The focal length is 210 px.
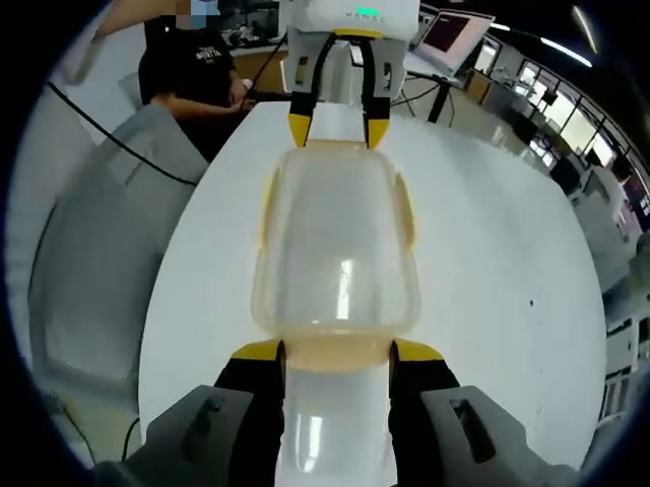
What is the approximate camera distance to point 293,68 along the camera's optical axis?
0.407 ft

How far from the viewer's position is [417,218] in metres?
0.30

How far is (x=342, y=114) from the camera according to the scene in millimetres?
443

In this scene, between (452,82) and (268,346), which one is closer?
(268,346)

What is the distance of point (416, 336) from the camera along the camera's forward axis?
0.718ft

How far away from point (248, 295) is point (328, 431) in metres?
0.18

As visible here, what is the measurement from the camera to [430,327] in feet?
0.74

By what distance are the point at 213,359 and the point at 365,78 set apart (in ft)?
1.03

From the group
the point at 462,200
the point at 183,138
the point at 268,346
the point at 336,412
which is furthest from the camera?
the point at 462,200

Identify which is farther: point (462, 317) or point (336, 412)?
point (462, 317)

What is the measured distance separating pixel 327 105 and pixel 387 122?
0.40 metres

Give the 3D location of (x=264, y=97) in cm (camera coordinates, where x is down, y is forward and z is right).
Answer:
(-65.7, 74.3, -30.2)

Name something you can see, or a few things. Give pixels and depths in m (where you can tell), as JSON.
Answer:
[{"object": "container", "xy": [335, 253], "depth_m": 0.212}, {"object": "side latches", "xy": [267, 211]}, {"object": "dark shirt", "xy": [193, 71]}]

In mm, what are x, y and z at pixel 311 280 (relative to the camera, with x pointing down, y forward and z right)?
(31, 200, -21)

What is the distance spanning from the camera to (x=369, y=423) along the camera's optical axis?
168 millimetres

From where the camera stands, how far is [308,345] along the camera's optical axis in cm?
11.6

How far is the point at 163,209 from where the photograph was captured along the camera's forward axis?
0.26m

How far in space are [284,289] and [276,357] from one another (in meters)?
0.11
